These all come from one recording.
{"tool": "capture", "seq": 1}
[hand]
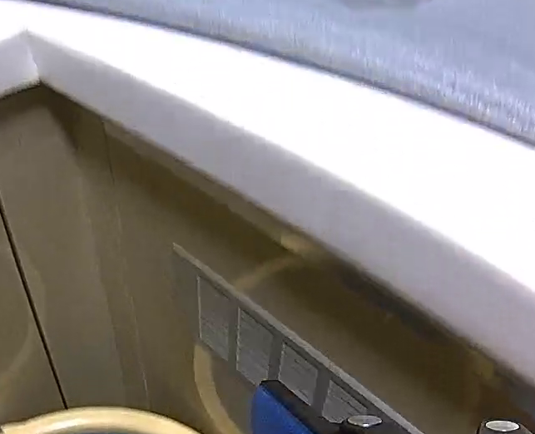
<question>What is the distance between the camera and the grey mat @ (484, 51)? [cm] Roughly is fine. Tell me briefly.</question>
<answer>Close to 30 centimetres.</answer>
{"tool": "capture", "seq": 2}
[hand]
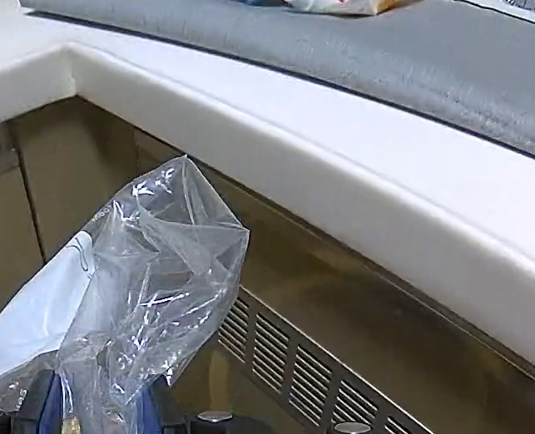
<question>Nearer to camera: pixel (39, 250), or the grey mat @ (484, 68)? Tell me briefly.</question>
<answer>The grey mat @ (484, 68) sits closer.</answer>
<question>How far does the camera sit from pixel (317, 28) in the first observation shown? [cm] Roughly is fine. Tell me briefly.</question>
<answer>Close to 30 centimetres.</answer>
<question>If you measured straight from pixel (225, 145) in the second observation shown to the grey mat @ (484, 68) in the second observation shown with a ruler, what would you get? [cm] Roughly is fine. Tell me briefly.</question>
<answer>Just about 16 centimetres.</answer>
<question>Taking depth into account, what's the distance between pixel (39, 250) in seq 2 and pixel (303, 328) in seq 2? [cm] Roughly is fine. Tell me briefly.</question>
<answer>22 centimetres</answer>
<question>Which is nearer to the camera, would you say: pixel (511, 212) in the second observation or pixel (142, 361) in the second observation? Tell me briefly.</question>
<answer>It's pixel (142, 361) in the second observation.</answer>
